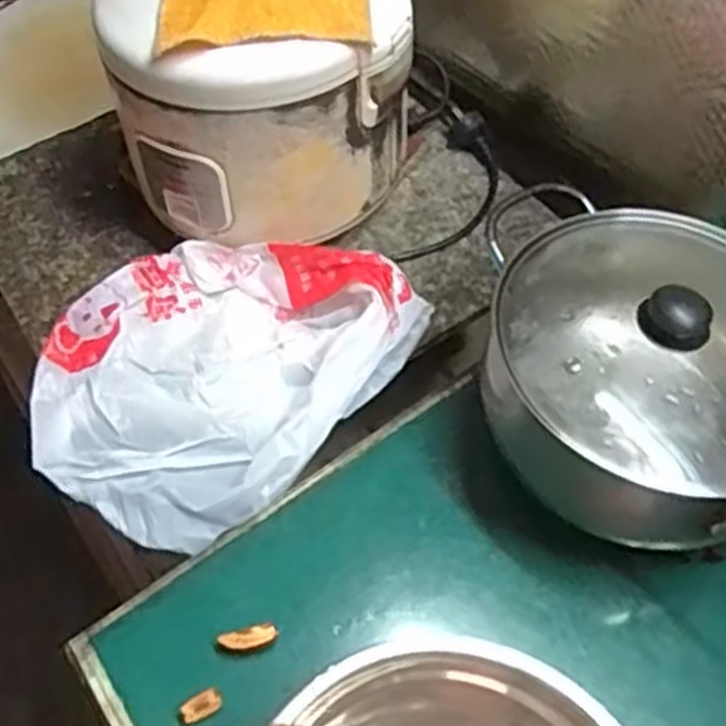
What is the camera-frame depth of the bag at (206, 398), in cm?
70.3
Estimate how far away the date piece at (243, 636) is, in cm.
55.9
